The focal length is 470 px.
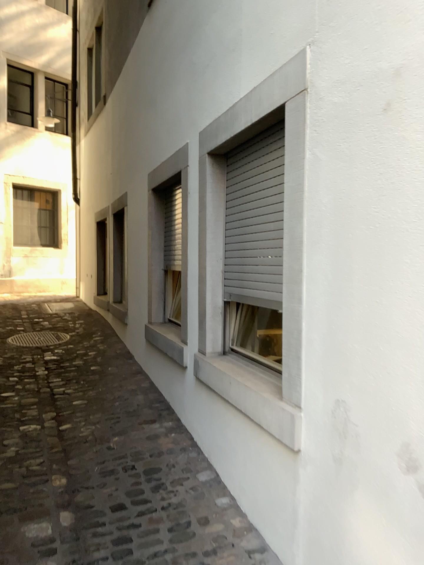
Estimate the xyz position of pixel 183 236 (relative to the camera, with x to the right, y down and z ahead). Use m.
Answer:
(-0.20, -0.30, 3.14)

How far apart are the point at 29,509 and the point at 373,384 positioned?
5.77 feet

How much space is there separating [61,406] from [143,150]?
2.31 meters

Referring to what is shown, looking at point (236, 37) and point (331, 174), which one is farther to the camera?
point (236, 37)

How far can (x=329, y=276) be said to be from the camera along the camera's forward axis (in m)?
1.55

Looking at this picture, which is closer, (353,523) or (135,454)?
(353,523)

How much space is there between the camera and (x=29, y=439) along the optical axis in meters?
2.92

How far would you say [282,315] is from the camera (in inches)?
71.8

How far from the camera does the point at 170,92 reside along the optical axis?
11.3 feet

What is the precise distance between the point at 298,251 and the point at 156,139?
8.07 ft

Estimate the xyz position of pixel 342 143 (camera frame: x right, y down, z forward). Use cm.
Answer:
(40, -43, 147)

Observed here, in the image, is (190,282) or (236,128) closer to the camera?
(236,128)

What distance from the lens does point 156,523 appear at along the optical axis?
2.13 metres

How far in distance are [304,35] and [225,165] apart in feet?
3.42

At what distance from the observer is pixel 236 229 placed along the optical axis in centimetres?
252

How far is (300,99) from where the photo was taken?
66.7 inches

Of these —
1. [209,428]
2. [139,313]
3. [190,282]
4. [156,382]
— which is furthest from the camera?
[139,313]

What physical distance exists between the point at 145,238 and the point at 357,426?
3047 mm

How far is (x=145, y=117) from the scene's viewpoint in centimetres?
422

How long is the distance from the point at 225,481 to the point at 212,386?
0.49 metres

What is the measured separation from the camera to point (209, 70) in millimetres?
2646

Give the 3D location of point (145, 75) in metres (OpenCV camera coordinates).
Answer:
(-0.61, -1.86, 4.27)

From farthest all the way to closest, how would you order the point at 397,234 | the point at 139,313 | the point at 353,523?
the point at 139,313
the point at 353,523
the point at 397,234
